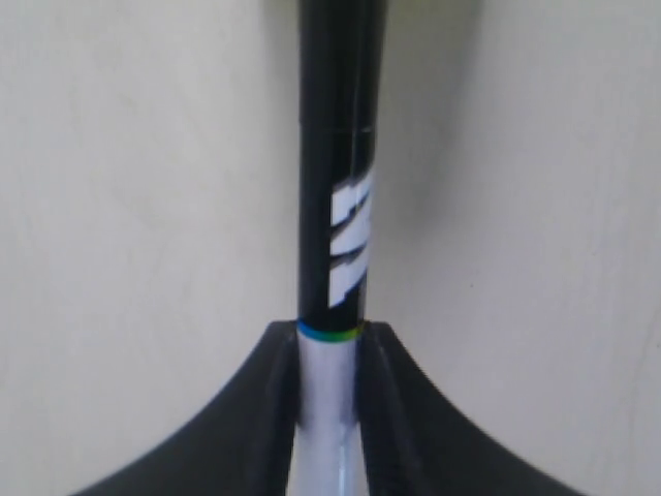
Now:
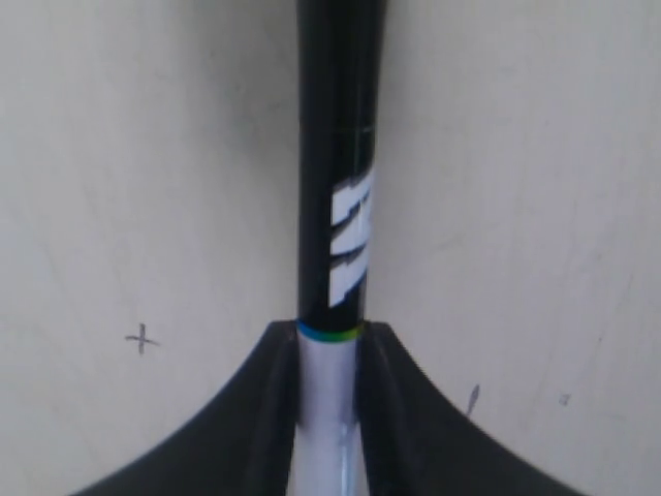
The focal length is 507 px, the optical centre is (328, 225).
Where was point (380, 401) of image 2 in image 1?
on the gripper
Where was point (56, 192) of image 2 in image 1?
out of view
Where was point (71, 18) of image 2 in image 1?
out of view
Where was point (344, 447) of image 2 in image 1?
moved
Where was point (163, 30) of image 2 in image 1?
out of view
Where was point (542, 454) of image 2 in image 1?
out of view
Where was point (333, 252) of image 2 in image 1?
moved
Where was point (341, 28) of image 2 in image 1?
moved
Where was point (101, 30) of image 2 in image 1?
out of view
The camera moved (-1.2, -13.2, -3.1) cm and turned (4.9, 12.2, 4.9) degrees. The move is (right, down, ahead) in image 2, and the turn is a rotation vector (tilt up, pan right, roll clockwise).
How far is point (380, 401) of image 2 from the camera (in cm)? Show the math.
In image 1: it moves with the camera, so can't triangulate
Estimated depth ≈ 8.7 cm
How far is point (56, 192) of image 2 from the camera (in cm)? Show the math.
In image 1: out of view, so can't triangulate
Estimated depth ≈ 13.2 cm
